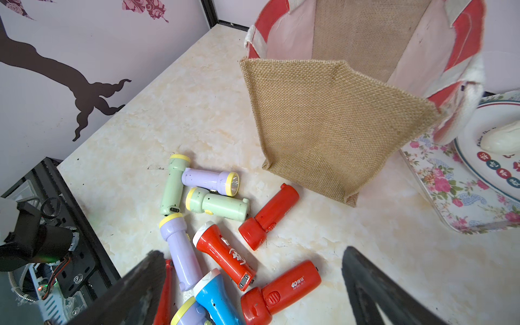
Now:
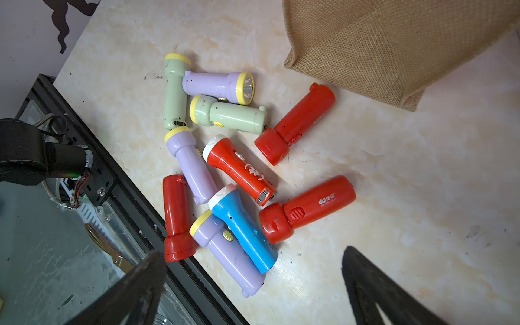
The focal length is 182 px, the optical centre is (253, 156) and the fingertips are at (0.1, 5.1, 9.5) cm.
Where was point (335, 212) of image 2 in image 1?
[307, 296]
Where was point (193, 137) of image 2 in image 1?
[185, 222]
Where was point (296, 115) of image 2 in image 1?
[271, 207]
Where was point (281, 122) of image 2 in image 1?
[260, 213]
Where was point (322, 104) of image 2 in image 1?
[290, 199]
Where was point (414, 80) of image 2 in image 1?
[349, 186]
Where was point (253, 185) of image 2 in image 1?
[236, 269]
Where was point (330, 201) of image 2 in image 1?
[300, 284]
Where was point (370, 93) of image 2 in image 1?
[323, 192]
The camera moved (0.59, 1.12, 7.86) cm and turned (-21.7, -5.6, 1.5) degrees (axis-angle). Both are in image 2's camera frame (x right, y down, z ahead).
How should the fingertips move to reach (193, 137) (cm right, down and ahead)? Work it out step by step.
Match in image 1: (185, 222)
Lens distortion: small, but non-square pixels can throw off triangulation
Depth ≈ 31.1 cm
Right of the camera ≈ -10.2 cm
Down from the camera ≈ -3.1 cm
From the fingertips = (right, down, depth) - fingertips = (-10.2, -3.1, 31.1) - (0.1, 5.1, 9.5) = (-10.3, -8.2, 21.6) cm
If I closed now, would that point be between the fingertips? no
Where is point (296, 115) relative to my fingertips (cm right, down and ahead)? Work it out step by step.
Match in image 1: (271, 207)
Lens distortion: small, but non-square pixels can throw off triangulation
Depth ≈ 24.9 cm
Right of the camera ≈ 5.9 cm
Down from the camera ≈ -5.3 cm
From the fingertips = (right, down, depth) - fingertips = (5.9, -5.3, 24.9) - (0.1, 5.1, 9.5) = (5.8, -10.4, 15.4) cm
If I closed now, would that point be between the fingertips? no
